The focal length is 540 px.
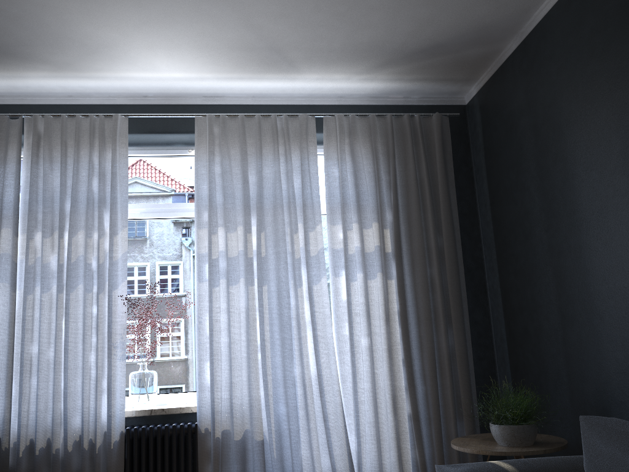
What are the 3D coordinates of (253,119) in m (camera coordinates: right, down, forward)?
(-0.42, -0.87, 3.80)

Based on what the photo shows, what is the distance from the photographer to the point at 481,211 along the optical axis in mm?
4015

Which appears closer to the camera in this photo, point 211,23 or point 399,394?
point 211,23

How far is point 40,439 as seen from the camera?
3211mm

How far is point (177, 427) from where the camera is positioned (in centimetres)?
341

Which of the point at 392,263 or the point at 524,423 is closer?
the point at 524,423

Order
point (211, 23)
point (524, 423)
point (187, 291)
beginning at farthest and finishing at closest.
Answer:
point (187, 291)
point (211, 23)
point (524, 423)

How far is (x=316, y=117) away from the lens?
4054 mm

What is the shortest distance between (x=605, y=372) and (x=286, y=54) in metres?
2.57

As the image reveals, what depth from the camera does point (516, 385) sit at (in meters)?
3.57

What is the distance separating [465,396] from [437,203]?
1330 mm

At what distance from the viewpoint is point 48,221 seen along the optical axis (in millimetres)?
3464

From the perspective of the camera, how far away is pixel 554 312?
3.11 meters

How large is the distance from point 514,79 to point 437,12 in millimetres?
733

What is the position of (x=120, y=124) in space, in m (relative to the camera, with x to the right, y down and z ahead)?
(-1.30, -0.81, 3.66)

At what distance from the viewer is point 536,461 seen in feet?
8.09

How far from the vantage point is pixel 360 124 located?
3.90 m

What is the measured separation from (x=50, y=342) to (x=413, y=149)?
270 cm

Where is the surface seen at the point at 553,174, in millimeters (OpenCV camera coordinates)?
(1350, -395, 3081)

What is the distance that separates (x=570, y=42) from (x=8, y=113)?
142 inches

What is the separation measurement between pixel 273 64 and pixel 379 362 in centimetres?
207

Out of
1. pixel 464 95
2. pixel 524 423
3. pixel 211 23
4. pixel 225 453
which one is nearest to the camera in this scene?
pixel 524 423

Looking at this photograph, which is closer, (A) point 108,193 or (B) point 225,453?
(B) point 225,453
